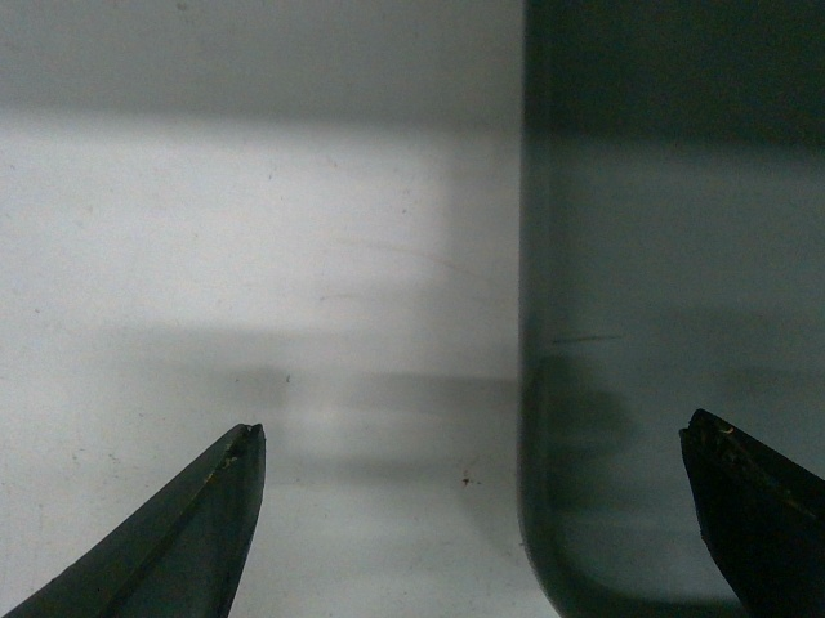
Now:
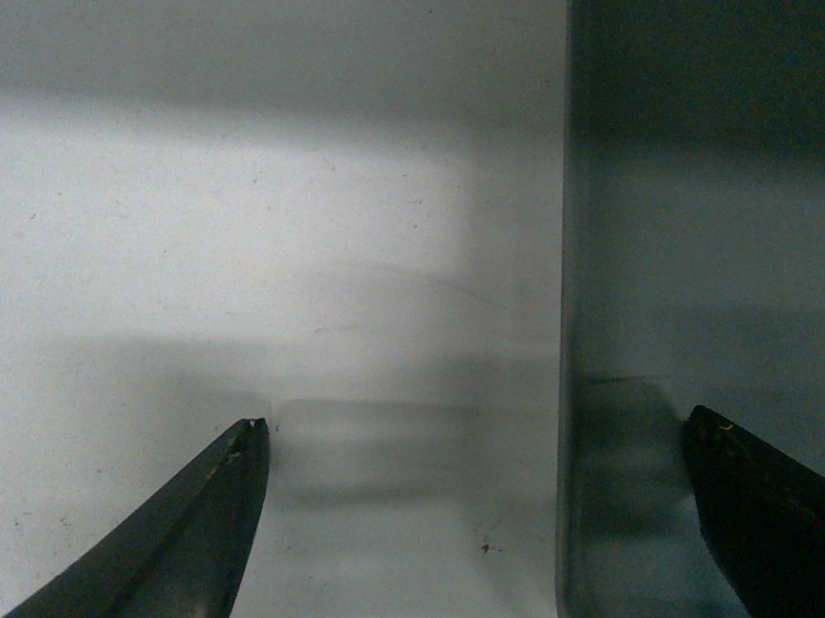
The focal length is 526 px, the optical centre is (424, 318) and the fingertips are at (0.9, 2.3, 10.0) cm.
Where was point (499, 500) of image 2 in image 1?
[477, 439]
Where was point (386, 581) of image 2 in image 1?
[379, 516]
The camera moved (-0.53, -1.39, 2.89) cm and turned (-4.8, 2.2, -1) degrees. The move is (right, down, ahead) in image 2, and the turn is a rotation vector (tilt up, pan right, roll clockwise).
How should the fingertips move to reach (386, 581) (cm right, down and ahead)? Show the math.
Match in image 1: (379, 516)
Lens distortion: small
With the camera's turn undone = (379, 516) rotated by (4.8, -2.2, 1) degrees = (357, 467)
Parallax in y = 467 - 581 = -114 px
Pixels from centre = 467 - 318 = 149 px
Depth = (focal length * move down - pixels from centre * move ahead) / parallax = (526 * (-1.39) - 149 * 2.89) / (-114) = (-731.14 - 430.61) / (-114) = -1161.75 / (-114) = 10.2 cm
Right of the camera = (x - centre x) * depth / focal length = (386 - 424) * 10.2 / 526 = -0.7 cm
Down from the camera = (y - centre y) * depth / focal length = (581 - 318) * 10.2 / 526 = 5.1 cm
Offset = (right, down, depth) - fingertips = (-0.7, 5.1, 10.2) - (0.9, 2.3, 10.0) = (-1.6, 2.8, 0.2) cm
Would closing now pinch that exact spot? no
